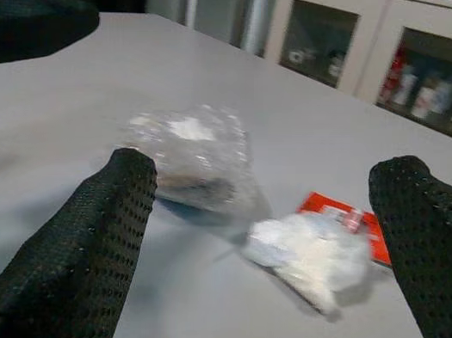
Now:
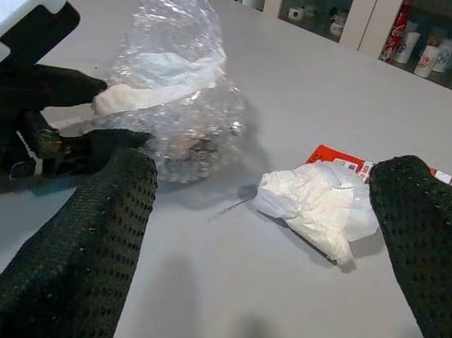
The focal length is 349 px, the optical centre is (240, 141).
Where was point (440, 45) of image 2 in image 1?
[436, 87]
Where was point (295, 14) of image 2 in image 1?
[296, 56]
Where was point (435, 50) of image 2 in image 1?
[431, 92]
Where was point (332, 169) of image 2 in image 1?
[319, 220]
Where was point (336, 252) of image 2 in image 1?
[322, 301]
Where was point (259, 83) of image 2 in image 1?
[256, 130]
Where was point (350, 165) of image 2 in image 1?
[339, 213]
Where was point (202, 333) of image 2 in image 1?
out of view
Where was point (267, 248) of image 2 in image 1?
[256, 297]
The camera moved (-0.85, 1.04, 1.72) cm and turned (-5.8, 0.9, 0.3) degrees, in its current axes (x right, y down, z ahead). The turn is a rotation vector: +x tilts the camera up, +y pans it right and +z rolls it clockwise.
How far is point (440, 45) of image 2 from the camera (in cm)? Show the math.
Same point in image 1: (436, 87)
Lens distortion: small
Corrected for the turn = (436, 87) rotated by (5.8, -0.9, -0.3) degrees = (433, 50)
Shift in x = 433 - 440 = -7 px, too small to triangulate
Depth by eye: about 88.8 cm
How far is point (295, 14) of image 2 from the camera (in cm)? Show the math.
Same point in image 1: (296, 56)
Lens distortion: small
Corrected for the turn = (296, 56) rotated by (5.8, -0.9, -0.3) degrees = (291, 17)
Shift in x = 291 - 295 = -4 px, too small to triangulate
Depth by eye: about 109.3 cm
